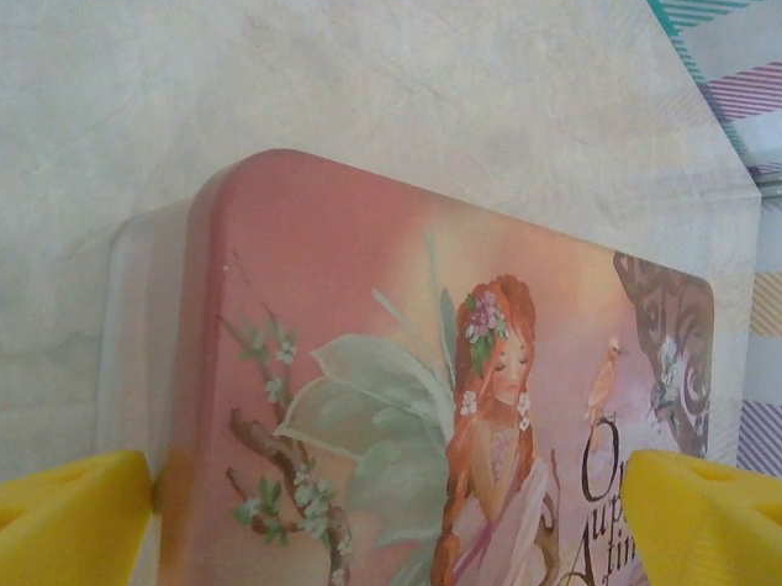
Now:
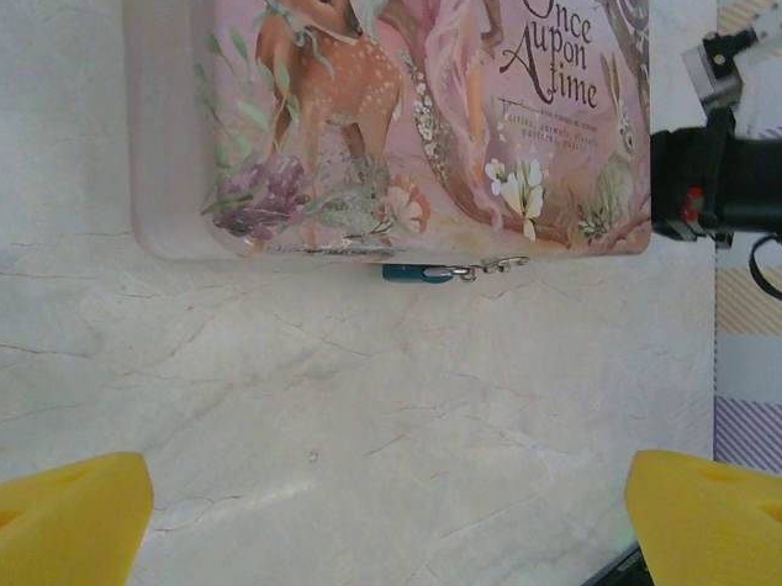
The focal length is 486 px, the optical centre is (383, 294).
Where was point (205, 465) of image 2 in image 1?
out of view
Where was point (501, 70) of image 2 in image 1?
out of view
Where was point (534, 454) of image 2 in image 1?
out of view
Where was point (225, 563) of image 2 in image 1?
out of view
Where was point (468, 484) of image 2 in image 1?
out of view
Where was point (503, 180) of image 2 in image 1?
out of view
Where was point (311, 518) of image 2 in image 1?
out of view
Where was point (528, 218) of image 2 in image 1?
out of view
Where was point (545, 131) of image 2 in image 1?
out of view
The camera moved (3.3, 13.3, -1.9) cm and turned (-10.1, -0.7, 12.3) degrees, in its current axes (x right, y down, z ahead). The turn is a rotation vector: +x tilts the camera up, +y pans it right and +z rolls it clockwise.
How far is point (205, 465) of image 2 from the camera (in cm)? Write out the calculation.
Same point in image 1: out of view, so can't triangulate
Estimated depth ≈ 19.3 cm
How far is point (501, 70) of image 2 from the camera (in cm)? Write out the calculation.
Same point in image 1: out of view, so can't triangulate
Estimated depth ≈ 17.7 cm
